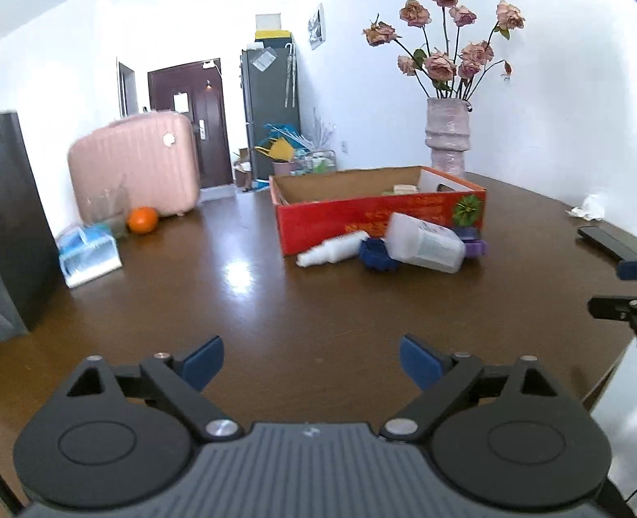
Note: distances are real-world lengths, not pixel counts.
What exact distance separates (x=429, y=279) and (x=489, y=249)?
0.453 ft

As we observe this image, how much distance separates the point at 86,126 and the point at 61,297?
2609mm

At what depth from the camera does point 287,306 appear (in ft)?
1.015

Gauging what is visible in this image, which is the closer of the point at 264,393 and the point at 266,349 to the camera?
the point at 264,393

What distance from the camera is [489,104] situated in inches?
31.36

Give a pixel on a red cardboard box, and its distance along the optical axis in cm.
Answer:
[377, 219], 41.3 cm

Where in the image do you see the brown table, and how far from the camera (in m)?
(254, 318), 0.293 m

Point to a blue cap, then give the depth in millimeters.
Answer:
(377,255), 348 millimeters

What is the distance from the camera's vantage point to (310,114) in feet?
8.863

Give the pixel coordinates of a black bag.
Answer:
(7,219)

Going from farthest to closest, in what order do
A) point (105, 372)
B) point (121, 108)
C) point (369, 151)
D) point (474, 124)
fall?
point (121, 108) > point (369, 151) > point (474, 124) > point (105, 372)

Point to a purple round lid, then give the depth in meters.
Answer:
(476, 246), 0.344 meters

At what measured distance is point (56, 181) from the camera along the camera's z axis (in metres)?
1.662

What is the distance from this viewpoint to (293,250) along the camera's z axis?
1.359 feet

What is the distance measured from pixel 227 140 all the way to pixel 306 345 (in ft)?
15.847

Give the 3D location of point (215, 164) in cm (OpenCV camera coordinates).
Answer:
(-163.6, -150.5, 455.1)

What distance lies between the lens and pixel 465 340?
0.239 meters

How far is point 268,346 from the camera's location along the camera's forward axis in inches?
10.00

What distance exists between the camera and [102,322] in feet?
0.945

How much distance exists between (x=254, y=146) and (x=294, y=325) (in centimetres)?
305.9

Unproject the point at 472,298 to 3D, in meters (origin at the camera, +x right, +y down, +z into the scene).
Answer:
(0.163, 0.041, 0.294)

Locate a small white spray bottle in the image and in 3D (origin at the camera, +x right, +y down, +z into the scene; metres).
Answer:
[332,248], at (0.017, -0.013, 0.377)

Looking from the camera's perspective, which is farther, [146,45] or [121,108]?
[146,45]
